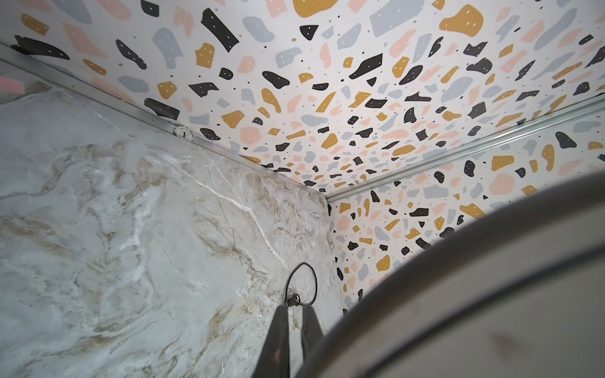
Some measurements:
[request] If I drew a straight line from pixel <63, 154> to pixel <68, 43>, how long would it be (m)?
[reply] approx. 0.140 m
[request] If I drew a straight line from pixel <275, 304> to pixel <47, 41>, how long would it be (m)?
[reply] approx. 0.558 m
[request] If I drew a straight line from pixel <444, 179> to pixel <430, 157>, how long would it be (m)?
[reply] approx. 0.082 m
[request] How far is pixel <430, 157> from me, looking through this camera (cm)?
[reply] approx. 71.8 cm
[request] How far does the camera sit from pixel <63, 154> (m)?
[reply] approx. 0.279 m
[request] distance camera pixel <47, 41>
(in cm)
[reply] approx. 28.0 cm
